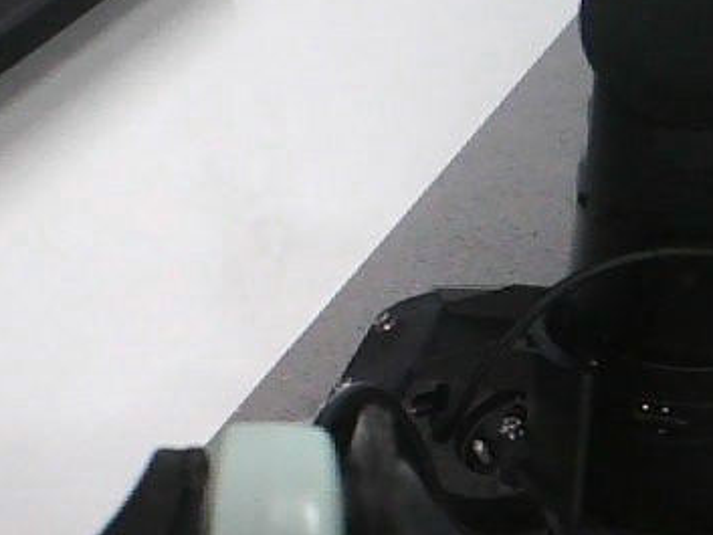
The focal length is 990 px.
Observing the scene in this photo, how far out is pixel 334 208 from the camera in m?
0.82

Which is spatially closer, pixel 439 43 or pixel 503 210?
pixel 503 210

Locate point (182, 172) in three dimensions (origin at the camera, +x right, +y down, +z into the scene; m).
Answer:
(-0.125, -0.068, 0.707)

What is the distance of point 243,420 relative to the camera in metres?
0.73

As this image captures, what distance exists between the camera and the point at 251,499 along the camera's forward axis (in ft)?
0.33

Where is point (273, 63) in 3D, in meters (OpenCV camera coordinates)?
(-0.064, -0.158, 0.770)

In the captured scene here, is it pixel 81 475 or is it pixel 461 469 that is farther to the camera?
pixel 81 475

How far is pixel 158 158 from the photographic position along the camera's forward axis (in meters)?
0.69

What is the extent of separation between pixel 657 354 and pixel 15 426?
0.46m

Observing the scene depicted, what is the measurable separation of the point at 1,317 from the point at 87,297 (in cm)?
6.3

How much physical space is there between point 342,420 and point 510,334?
70 millimetres

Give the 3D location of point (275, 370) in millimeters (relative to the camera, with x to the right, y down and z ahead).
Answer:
(-64, 82, 780)

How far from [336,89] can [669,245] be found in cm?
59.2

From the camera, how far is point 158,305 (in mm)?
693

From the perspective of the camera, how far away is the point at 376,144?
857 mm

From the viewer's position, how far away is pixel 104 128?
65.8 centimetres

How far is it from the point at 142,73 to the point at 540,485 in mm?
481

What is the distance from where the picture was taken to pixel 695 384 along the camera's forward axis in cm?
26.3

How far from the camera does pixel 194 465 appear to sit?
11.7cm

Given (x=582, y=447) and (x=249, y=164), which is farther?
(x=249, y=164)

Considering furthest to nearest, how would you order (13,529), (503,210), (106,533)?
(503,210)
(13,529)
(106,533)

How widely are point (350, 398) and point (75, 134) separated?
452 mm

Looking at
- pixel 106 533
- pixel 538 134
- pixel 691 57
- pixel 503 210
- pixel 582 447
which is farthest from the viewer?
pixel 538 134
